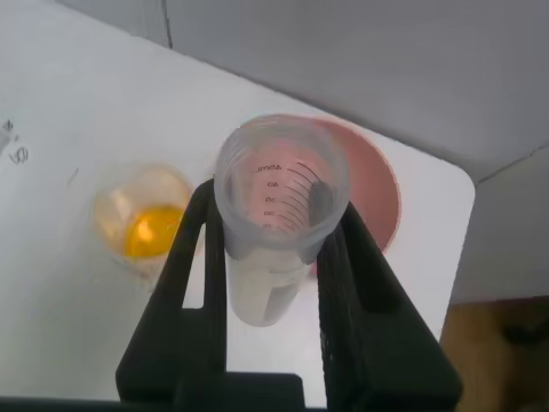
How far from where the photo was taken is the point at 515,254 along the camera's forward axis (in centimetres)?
63.2

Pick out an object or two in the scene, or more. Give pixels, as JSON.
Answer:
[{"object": "empty-looking test tube", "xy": [273, 218]}]

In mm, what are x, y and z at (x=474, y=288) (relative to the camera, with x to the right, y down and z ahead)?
(433, 181, 850)

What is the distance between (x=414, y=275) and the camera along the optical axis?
1.301ft

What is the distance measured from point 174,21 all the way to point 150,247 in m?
0.244

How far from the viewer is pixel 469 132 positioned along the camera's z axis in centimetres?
39.8

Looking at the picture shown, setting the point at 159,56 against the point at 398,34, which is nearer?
the point at 398,34

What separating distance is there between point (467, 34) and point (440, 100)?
77 millimetres

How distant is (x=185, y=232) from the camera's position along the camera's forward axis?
0.100m

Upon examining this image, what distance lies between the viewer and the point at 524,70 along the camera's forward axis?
0.314 m

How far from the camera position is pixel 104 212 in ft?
1.193

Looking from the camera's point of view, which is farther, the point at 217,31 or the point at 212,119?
the point at 212,119

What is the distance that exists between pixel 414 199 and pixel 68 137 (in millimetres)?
384

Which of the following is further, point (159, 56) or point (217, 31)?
point (159, 56)

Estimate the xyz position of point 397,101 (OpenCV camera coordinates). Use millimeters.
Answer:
(124, -106, 392)

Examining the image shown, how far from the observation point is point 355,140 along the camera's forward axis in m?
0.356

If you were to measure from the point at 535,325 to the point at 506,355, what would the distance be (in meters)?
0.133

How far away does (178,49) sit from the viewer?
432mm
